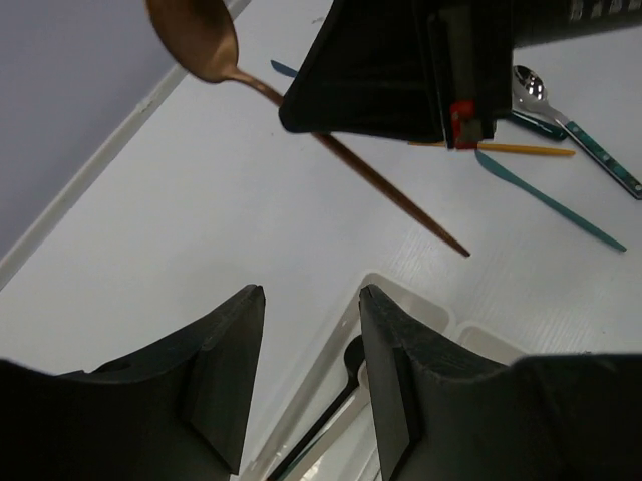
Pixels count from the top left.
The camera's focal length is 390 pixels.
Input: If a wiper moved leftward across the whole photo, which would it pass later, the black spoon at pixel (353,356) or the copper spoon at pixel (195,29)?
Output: the copper spoon
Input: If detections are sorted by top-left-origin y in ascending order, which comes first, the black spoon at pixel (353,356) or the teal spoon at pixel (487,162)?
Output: the teal spoon
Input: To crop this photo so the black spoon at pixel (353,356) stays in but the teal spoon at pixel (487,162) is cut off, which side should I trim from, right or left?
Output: right
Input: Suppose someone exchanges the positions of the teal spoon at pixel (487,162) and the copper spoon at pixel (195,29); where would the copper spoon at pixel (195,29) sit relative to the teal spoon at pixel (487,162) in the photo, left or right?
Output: right
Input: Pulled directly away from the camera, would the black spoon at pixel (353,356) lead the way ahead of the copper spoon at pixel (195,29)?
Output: yes
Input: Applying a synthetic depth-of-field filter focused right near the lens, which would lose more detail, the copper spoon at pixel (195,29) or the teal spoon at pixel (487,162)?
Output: the teal spoon
